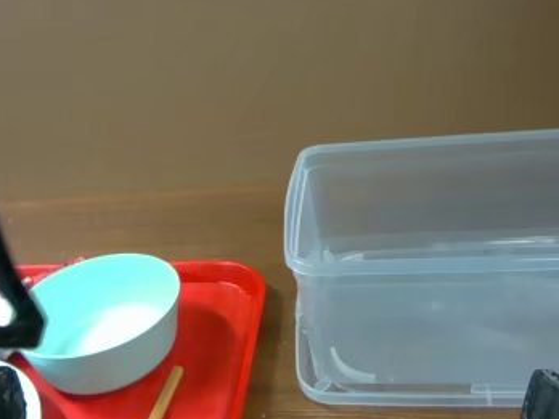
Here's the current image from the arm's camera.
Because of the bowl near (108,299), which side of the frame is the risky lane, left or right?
Left
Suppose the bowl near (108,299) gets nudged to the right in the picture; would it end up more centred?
Yes
